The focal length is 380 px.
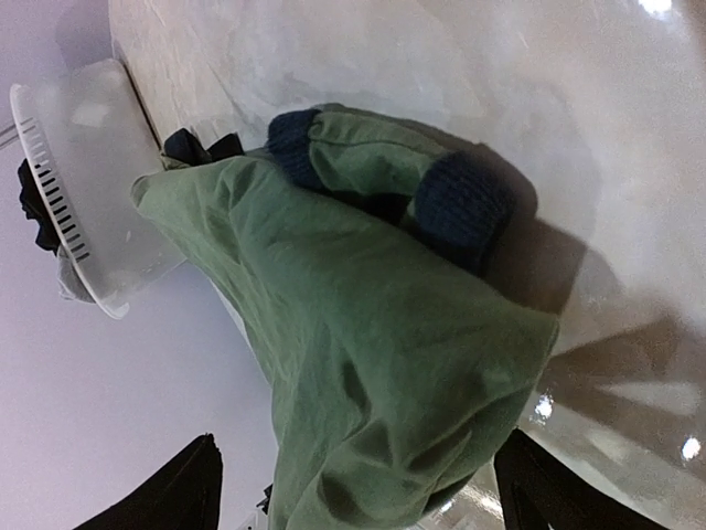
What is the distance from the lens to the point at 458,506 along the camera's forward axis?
215 millimetres

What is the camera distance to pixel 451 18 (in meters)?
0.062

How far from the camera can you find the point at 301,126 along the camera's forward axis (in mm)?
99

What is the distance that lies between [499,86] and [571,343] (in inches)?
2.43

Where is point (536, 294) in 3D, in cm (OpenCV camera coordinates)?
(4.4, 0.7, 8.3)

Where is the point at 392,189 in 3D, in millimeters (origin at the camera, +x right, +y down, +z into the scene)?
(9, -18, 90)

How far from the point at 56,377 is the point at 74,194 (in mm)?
398

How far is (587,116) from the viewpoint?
53 mm

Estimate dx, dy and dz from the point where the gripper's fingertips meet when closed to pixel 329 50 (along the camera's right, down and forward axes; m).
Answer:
(-0.008, -0.113, 0.001)

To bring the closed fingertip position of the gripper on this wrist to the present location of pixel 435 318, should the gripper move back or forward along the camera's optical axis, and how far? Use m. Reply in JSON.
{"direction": "back", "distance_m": 0.034}

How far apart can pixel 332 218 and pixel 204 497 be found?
0.080 metres

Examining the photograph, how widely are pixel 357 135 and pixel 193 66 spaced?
0.514ft

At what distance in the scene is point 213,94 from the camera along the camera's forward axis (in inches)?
7.07

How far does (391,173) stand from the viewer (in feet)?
0.283

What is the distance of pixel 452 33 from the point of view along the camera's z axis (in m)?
0.064

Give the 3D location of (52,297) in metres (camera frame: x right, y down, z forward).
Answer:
(-0.526, 0.059, 0.506)

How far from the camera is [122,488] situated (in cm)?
54.2

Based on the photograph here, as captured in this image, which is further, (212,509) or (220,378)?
(220,378)

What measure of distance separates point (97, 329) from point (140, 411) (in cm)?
16.8

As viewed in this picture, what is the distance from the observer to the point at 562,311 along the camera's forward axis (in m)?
0.079

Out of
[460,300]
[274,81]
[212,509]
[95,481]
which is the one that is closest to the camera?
[460,300]

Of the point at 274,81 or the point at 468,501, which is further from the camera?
the point at 468,501

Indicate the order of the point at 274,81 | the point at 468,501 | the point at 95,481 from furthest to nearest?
the point at 95,481, the point at 468,501, the point at 274,81

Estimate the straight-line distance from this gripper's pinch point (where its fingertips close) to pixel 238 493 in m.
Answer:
0.754

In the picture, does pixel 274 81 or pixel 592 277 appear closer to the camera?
pixel 592 277

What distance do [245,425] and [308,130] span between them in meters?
0.712

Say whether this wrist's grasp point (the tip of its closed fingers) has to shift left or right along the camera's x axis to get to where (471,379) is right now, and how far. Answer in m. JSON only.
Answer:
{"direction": "right", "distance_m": 0.017}
